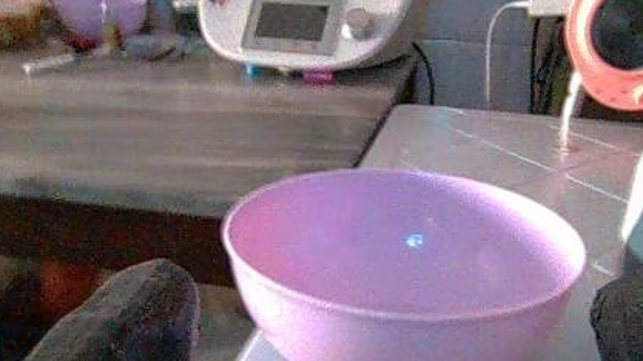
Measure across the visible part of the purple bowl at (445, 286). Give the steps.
Actual size ≈ 11.9 cm
Edge pixels: (236, 286), (574, 286)
Size in pixels = 574 - 236 = 338 px
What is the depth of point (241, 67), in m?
0.836
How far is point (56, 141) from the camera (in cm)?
54.2
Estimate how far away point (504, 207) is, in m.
0.293
